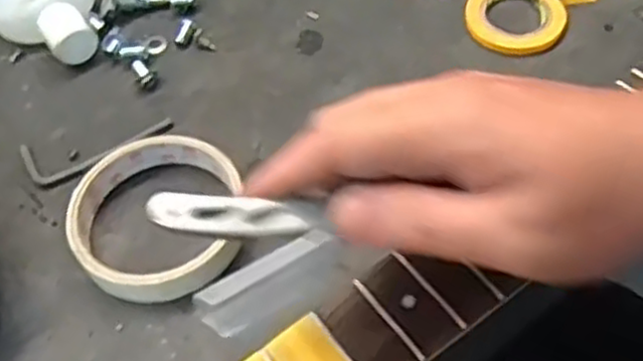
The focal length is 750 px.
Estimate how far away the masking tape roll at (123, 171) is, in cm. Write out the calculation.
Endpoints: (67, 244), (241, 244)
Real span ≈ 8.7 cm
Span in pixels = 241 - 67 = 174 px
Distance from the camera = focal length × real span / span in pixels = 750 × 8.7 / 174 = 37.5 cm
